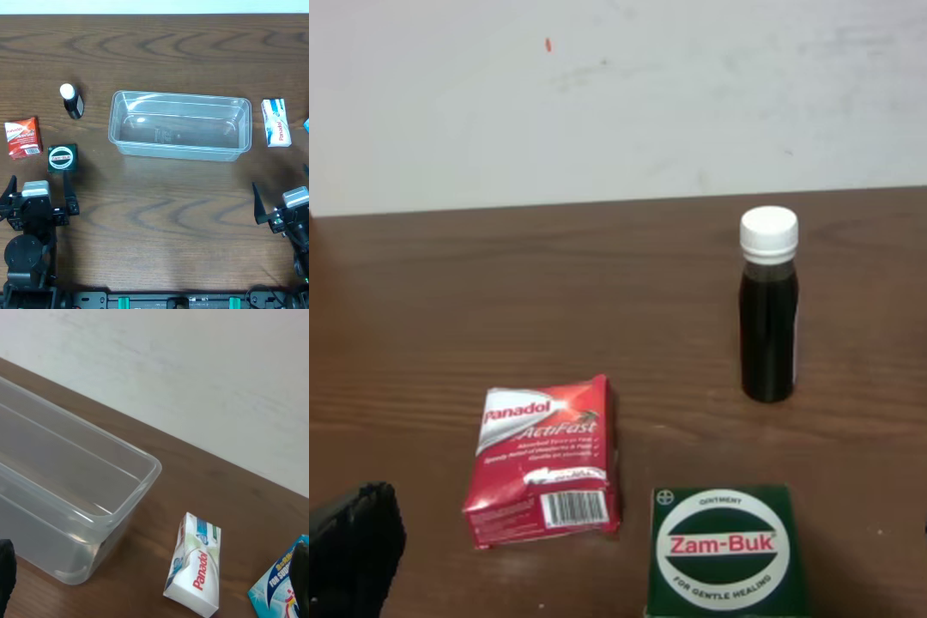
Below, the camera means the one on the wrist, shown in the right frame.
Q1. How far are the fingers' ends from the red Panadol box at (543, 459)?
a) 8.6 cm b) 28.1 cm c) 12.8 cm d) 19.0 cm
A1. d

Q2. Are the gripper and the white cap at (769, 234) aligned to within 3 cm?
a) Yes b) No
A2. b

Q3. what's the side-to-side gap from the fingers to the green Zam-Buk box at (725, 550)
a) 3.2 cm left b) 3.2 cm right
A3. b

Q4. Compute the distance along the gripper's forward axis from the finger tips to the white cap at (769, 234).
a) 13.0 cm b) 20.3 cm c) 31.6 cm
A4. b

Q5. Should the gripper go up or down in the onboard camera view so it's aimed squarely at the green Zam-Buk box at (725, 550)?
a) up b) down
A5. b

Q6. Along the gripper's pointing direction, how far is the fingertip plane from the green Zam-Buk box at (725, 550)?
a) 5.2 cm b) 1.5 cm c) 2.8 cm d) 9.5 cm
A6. d

